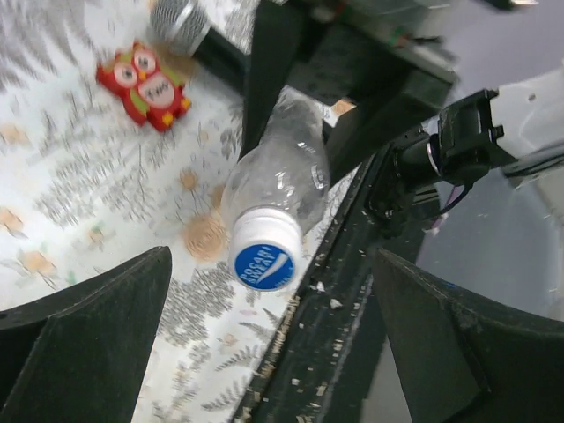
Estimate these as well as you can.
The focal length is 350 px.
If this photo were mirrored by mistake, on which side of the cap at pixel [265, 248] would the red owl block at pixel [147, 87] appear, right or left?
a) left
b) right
b

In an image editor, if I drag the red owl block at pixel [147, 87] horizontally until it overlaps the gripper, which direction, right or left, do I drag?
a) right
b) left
a

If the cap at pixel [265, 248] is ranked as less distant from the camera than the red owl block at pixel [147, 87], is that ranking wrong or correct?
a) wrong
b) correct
b

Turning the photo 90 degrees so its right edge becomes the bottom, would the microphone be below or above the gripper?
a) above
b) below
a

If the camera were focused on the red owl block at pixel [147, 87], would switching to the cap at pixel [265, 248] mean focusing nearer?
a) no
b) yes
b

